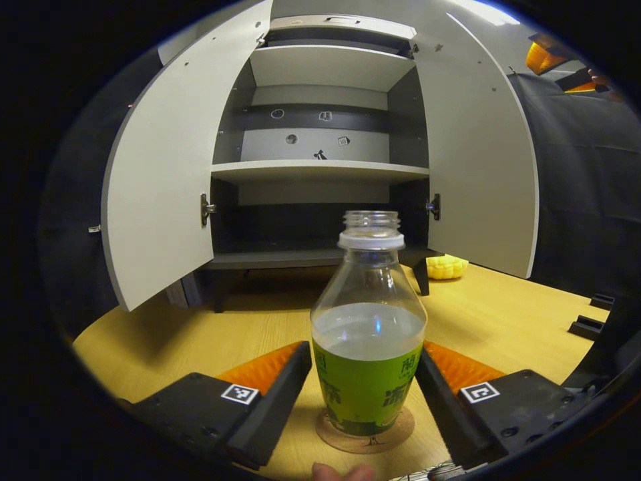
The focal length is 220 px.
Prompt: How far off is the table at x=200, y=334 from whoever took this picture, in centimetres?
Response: 32.0 cm.

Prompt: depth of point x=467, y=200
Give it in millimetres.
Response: 304 mm.

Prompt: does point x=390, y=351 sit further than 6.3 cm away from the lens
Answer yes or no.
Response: Yes.

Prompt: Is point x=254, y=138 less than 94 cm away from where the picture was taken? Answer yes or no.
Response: Yes.

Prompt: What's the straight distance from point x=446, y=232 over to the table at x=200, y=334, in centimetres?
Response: 52.8 cm.

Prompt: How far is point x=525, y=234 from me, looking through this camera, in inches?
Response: 7.5 in.

